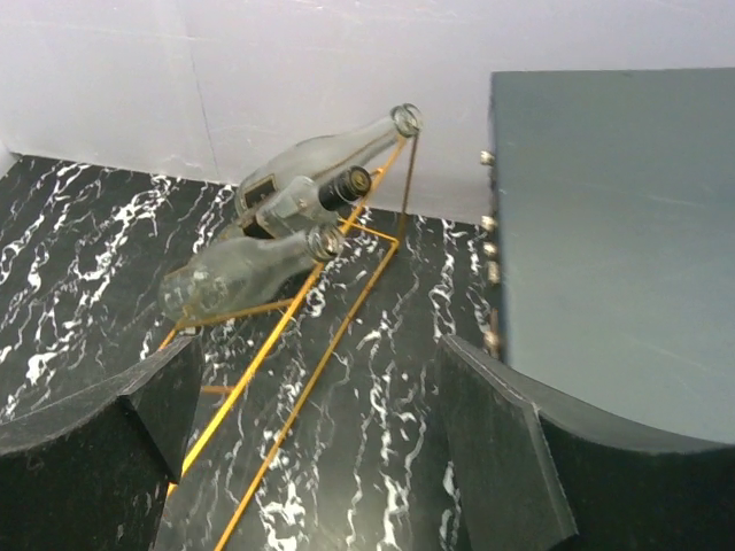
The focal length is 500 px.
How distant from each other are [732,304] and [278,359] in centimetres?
43.8

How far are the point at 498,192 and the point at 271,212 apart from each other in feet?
0.814

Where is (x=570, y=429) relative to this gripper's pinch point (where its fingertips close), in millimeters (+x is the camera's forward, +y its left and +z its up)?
(-71, -51, -4)

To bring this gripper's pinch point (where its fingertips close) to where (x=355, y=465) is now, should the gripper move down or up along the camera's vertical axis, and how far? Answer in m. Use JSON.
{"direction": "down", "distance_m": 0.179}

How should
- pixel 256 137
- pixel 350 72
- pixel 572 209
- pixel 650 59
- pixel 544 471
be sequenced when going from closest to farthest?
pixel 544 471
pixel 572 209
pixel 650 59
pixel 350 72
pixel 256 137

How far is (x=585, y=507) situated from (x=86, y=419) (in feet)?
0.249

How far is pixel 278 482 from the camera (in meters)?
0.502

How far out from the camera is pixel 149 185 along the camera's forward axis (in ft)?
2.487

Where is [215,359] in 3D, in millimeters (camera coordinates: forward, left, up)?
(582, 183, -101)

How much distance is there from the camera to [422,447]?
0.532m

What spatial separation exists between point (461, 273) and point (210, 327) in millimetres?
331

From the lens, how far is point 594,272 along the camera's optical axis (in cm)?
28.7

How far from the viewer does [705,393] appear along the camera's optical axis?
0.242 metres

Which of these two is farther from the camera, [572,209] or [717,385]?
[572,209]

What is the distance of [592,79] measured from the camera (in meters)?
0.397

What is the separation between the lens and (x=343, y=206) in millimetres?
466

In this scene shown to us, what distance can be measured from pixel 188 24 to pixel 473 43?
0.330 meters

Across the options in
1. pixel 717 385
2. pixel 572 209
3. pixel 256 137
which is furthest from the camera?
pixel 256 137

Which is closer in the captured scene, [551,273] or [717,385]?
[717,385]

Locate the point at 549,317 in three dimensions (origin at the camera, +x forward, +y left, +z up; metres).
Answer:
(0.271, -0.095, -0.022)

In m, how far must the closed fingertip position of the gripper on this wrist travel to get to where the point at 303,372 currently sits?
0.442

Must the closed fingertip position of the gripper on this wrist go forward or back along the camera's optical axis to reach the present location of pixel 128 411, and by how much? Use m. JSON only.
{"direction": "back", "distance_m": 0.059}

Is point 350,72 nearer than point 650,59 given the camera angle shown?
No

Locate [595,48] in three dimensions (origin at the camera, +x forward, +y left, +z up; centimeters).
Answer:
(52.3, -22.9, 22.9)

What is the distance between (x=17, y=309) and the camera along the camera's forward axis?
24.13 inches

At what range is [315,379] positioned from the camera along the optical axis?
0.568 m

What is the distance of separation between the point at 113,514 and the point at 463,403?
7.8 centimetres
